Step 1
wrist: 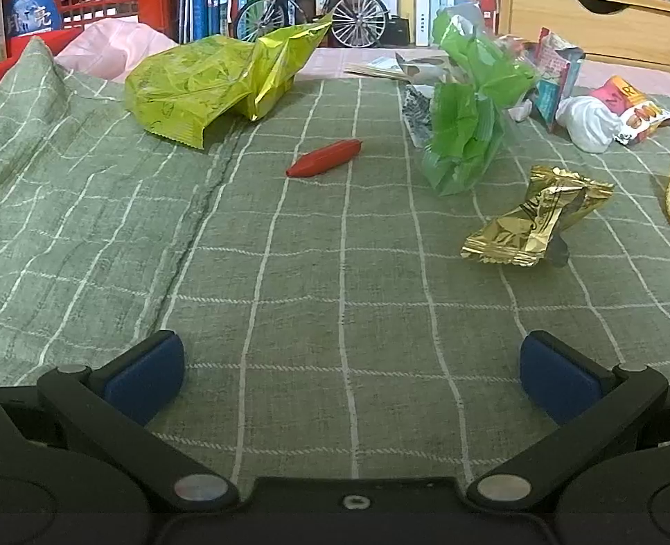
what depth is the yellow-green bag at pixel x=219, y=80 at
28.9 cm.
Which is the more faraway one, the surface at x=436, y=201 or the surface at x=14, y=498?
The surface at x=436, y=201.
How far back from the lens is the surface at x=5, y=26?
48.5 cm.
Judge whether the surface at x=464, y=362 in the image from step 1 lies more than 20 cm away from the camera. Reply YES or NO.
NO.
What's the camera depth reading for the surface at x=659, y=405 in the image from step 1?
8.0 cm.
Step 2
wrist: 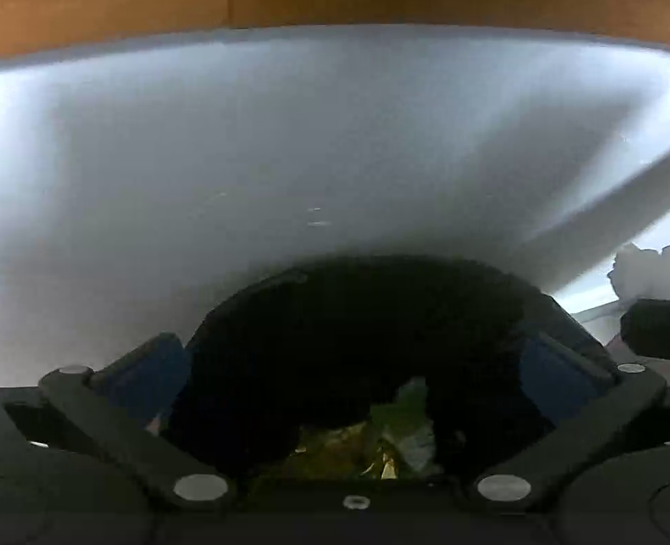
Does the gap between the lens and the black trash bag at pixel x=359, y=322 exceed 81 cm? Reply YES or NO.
NO.
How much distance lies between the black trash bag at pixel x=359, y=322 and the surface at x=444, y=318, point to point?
6.0 cm.
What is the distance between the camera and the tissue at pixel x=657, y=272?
15.2 cm.
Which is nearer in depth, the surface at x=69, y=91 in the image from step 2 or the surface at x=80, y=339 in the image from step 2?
The surface at x=69, y=91 in the image from step 2.
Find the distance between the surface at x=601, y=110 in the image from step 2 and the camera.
24.4 cm.
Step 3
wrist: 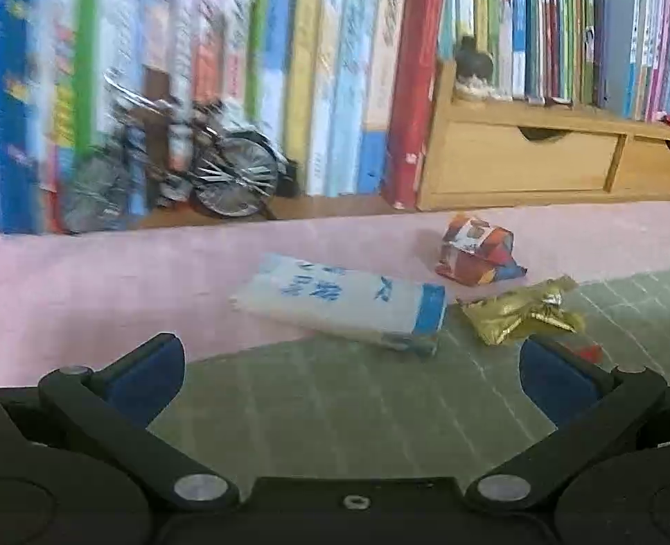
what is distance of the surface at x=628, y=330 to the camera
30.4 cm.
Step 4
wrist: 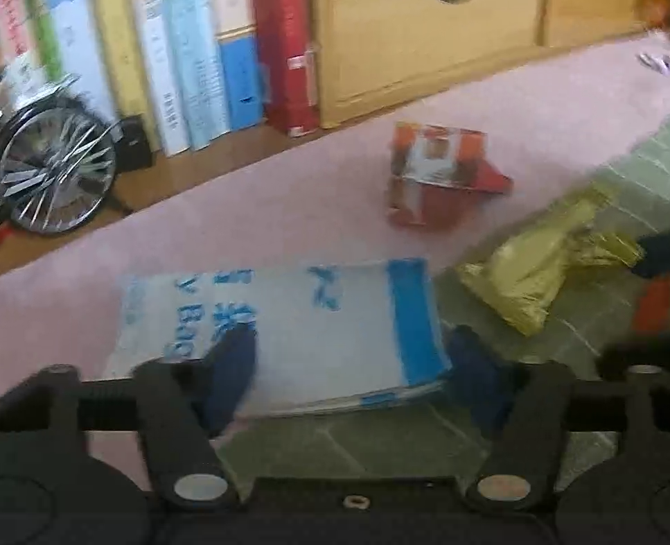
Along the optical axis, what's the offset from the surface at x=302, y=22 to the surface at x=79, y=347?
-9.3 cm.
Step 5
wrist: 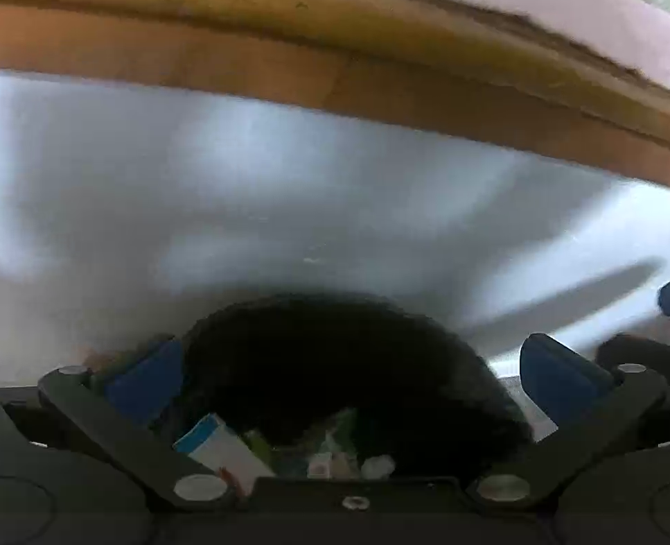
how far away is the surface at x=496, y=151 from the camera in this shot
25.7 cm.
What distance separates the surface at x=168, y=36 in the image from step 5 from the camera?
14.4 cm.
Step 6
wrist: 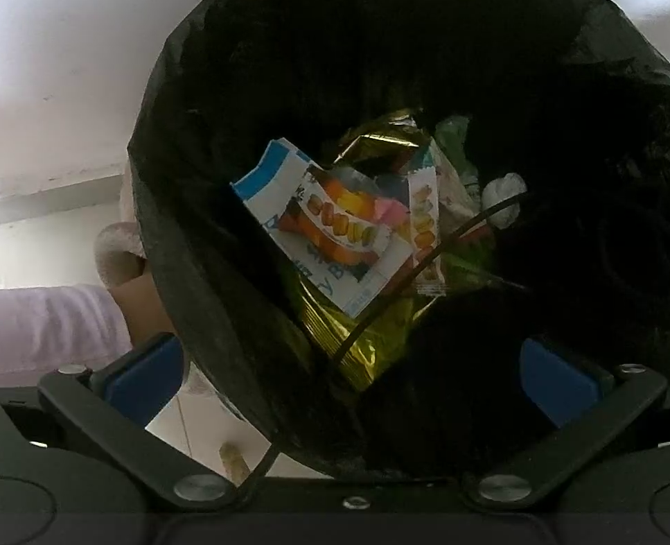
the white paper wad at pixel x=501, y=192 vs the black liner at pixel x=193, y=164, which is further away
The white paper wad.
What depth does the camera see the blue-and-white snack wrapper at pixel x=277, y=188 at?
32.4 cm.
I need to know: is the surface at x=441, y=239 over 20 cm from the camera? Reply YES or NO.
YES.
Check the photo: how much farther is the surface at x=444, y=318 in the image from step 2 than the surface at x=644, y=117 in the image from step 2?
9.8 cm.
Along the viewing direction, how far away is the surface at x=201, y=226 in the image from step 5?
28.4 cm.
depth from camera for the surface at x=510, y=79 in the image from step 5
16.7 cm.
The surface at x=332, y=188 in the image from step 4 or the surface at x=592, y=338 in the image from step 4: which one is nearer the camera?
The surface at x=592, y=338 in the image from step 4.
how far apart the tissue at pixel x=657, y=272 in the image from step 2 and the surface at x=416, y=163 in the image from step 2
12.8 cm.
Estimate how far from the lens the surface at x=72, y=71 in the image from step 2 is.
14.4 cm.
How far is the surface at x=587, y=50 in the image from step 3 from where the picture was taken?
49.5 cm.
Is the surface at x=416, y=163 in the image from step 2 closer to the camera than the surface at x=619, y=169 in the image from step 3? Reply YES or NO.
YES.
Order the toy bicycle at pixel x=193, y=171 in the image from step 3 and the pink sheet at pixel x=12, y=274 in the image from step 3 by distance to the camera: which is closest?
The pink sheet.
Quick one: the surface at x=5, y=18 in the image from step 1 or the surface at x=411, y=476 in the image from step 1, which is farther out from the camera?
The surface at x=5, y=18 in the image from step 1.
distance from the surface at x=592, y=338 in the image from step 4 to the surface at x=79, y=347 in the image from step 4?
18.3 cm.
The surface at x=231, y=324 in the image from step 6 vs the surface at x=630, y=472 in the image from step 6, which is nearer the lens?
The surface at x=630, y=472 in the image from step 6.
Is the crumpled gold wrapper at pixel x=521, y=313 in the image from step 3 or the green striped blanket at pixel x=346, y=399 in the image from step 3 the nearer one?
The green striped blanket.
